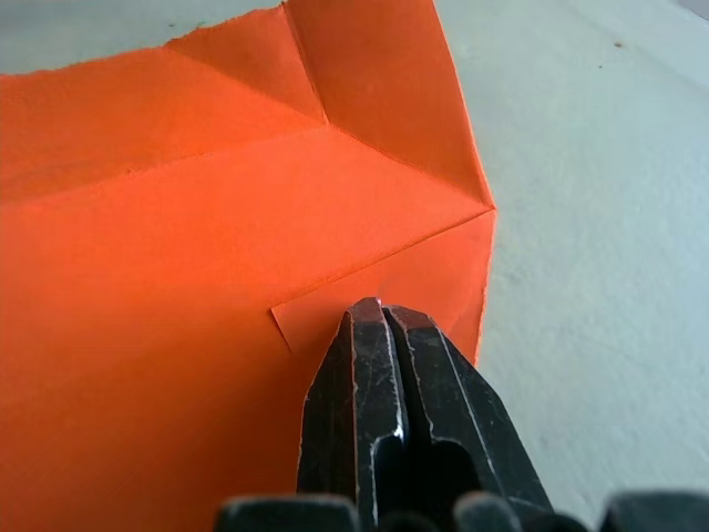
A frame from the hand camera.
nearer item, the spot at x=431, y=170 vs the spot at x=245, y=286: The spot at x=245, y=286
lens-to-spot at x=574, y=253 distance: 12.7 cm
the spot at x=598, y=207 distance from viewpoint: 13.9 cm
the spot at x=378, y=400 or the spot at x=137, y=21 farther away: The spot at x=137, y=21
range to the spot at x=356, y=217: 12.3 cm
spatial distance the spot at x=137, y=21 to the spot at x=598, y=207: 18.0 cm
distance between the spot at x=378, y=400 and the spot at x=431, y=170: 9.0 cm
dist the spot at x=356, y=217 to the spot at x=245, y=286: 3.7 cm
